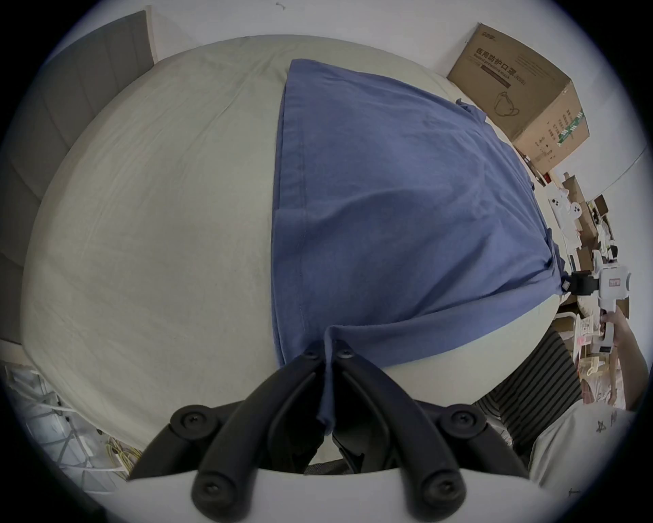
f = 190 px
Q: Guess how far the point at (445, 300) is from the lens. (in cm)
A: About 13.2 cm
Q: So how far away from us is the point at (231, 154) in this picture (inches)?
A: About 5.3 in
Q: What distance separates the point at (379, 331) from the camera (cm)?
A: About 11.7 cm
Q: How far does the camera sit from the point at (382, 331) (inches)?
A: About 4.6 in
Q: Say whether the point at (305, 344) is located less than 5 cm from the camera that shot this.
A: No
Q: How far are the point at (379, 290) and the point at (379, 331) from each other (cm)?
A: About 2.7 cm
